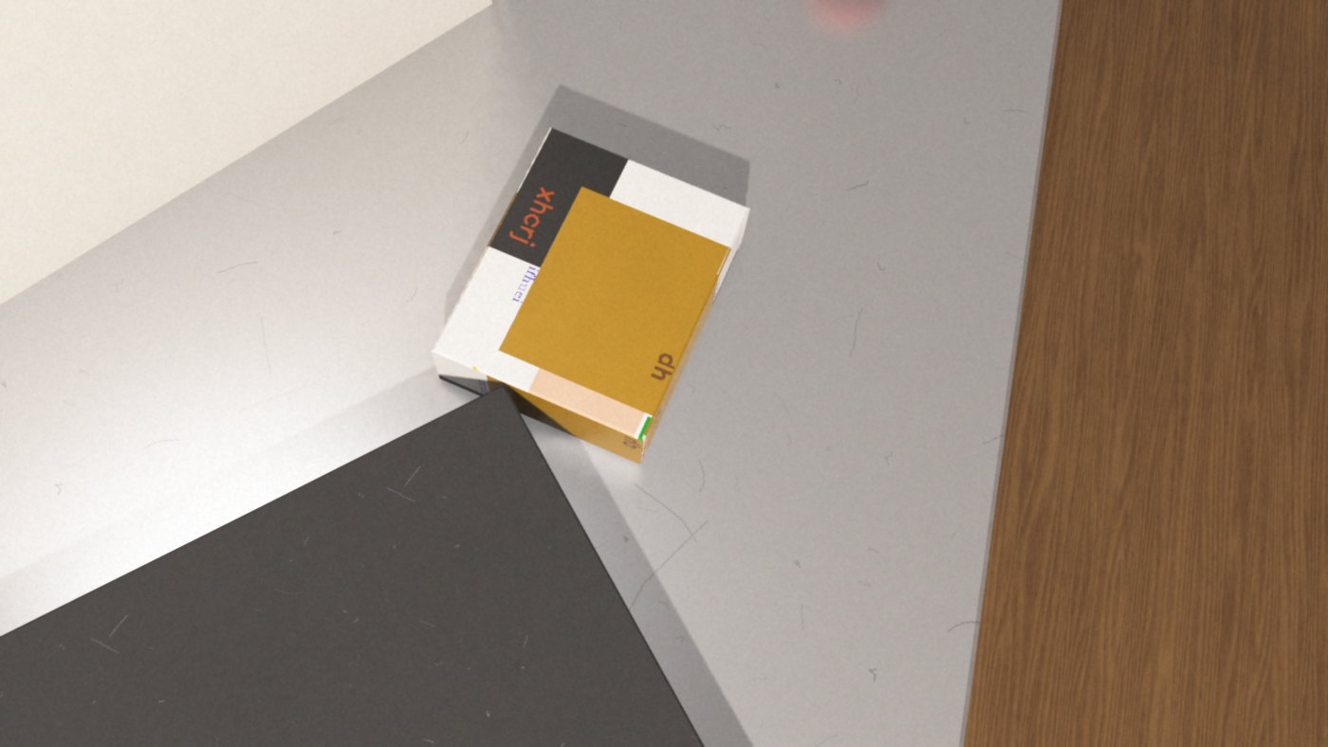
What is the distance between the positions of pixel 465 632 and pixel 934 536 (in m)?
0.16

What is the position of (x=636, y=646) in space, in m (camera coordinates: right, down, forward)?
(-0.008, 0.082, 0.401)

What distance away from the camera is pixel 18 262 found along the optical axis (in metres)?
0.45

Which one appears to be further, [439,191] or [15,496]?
[439,191]

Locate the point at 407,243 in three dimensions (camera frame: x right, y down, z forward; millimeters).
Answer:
(-91, -46, 474)

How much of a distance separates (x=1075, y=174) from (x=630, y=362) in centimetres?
126.8

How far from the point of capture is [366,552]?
16.01 inches

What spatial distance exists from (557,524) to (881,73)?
22.0cm

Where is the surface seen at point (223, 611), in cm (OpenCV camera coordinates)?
(-13.1, 7.1, 39.8)

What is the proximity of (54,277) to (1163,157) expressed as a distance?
1405 mm

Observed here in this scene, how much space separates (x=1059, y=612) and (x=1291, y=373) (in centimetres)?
40.1

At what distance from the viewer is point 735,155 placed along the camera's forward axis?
49.4 centimetres

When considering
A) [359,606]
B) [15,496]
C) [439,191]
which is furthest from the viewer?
[439,191]

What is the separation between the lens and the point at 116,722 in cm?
38.6

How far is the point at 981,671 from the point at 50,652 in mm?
1123

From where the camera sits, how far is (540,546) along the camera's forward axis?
0.41 metres

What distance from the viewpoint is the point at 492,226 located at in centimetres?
47.8

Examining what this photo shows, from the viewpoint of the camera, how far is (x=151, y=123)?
435mm

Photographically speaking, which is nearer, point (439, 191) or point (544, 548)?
point (544, 548)

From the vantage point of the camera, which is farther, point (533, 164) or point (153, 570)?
point (533, 164)

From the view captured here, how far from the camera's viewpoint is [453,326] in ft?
1.43

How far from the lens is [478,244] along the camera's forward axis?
1.560 feet

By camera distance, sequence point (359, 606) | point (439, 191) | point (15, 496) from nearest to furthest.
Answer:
1. point (359, 606)
2. point (15, 496)
3. point (439, 191)
